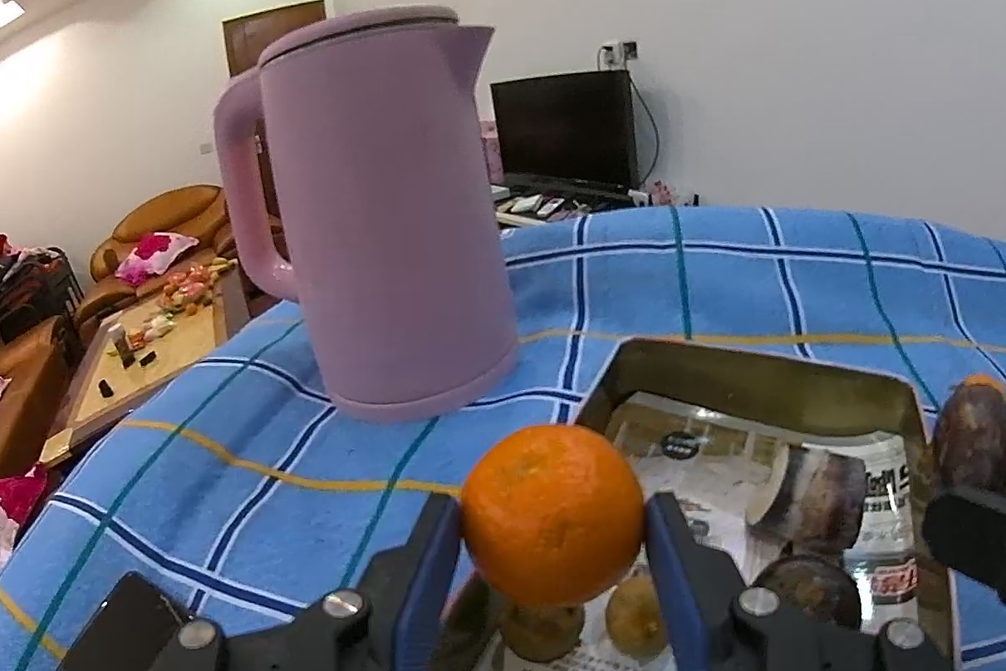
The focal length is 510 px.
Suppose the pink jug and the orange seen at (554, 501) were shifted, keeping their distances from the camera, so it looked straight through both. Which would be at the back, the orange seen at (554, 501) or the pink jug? the pink jug
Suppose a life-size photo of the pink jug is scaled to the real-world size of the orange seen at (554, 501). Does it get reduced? yes
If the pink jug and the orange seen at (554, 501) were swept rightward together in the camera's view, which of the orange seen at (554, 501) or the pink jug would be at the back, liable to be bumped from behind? the pink jug
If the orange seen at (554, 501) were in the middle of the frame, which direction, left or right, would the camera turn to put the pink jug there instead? left
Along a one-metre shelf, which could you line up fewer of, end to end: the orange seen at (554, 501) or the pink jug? the pink jug
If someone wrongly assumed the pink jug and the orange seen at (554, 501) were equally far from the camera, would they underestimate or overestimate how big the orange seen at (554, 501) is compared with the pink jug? overestimate
